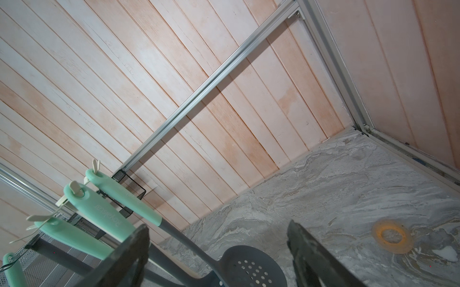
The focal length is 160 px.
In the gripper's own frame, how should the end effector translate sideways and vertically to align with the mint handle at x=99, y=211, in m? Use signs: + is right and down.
-0.135, 0.056
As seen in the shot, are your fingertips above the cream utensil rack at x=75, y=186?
no
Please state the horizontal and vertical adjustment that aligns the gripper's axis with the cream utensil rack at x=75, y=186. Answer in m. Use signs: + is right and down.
-0.152, 0.026
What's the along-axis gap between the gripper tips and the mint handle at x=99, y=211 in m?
0.063
